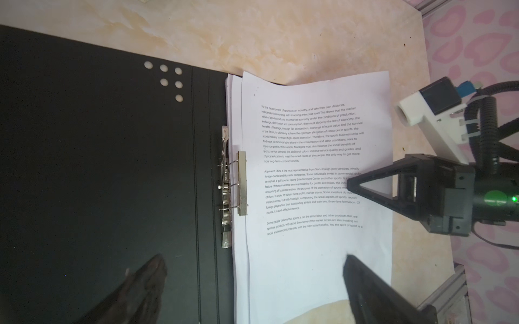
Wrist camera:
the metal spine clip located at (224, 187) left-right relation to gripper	Left
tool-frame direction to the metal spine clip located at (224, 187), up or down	Down
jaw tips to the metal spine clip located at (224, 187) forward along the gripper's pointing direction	0.120 meters
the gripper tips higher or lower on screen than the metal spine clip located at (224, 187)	Lower
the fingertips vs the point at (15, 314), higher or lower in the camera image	Higher
